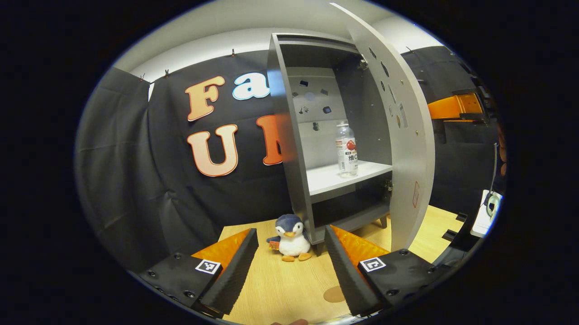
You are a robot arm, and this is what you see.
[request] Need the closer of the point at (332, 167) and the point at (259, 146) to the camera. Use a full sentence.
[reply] Of the point at (332, 167) and the point at (259, 146), the lower depth value goes to the point at (332, 167).
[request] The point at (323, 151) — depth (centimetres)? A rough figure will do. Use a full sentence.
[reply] The distance between the lens and the point at (323, 151) is 68 centimetres.
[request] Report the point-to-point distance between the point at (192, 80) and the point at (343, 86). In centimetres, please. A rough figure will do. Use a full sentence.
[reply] A straight line from the point at (192, 80) to the point at (343, 86) would be 98 centimetres long.
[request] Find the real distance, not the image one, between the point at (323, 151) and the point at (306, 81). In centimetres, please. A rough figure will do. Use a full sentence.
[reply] In the real scene, the point at (323, 151) and the point at (306, 81) are separated by 43 centimetres, point to point.
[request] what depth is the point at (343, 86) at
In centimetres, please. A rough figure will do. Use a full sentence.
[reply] In this image, the depth of the point at (343, 86) is roughly 62 centimetres.
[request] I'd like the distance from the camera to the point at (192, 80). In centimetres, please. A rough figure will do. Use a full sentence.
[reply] The camera is separated from the point at (192, 80) by 67 centimetres.
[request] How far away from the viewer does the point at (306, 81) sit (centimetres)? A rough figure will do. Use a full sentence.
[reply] The point at (306, 81) lies at roughly 63 centimetres from the camera.
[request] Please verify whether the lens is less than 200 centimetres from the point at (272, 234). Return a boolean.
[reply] true
